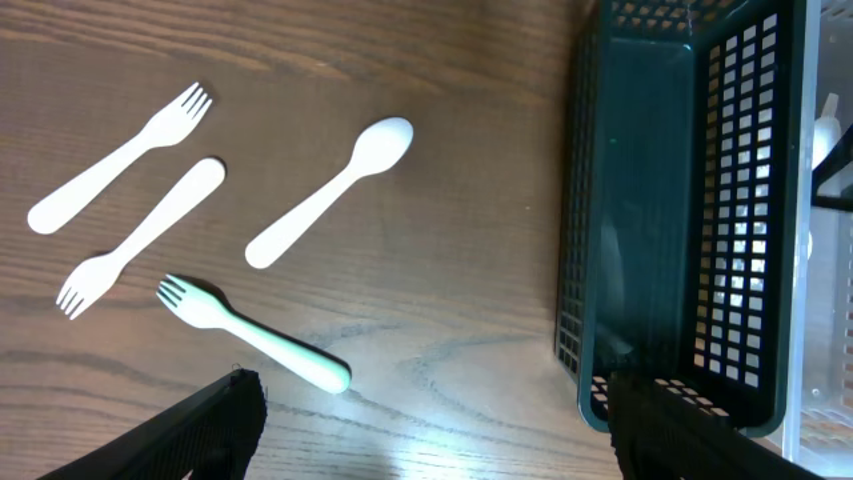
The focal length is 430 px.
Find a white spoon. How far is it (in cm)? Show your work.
Pixel: (383, 142)
Edge pixels: (256, 267), (407, 120)
Size in the image = sqrt((407 - 256)**2 + (267 - 120)**2) = 211 px
True size ~ 15.9 cm
Distance = focal length * true size / size in the image = 430 * 15.9 / 211 = 32.4 cm
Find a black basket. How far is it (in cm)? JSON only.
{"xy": [685, 94], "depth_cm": 34.4}
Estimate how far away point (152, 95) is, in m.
0.32
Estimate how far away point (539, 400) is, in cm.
33.9
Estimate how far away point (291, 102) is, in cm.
33.0
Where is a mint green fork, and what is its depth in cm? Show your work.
Pixel: (196, 307)
Edge pixels: (159, 288), (347, 386)
Size in the image = sqrt((347 - 159)**2 + (386 - 288)**2) = 212 px
True size ~ 15.8 cm
Distance = focal length * true size / size in the image = 430 * 15.8 / 212 = 32.0 cm
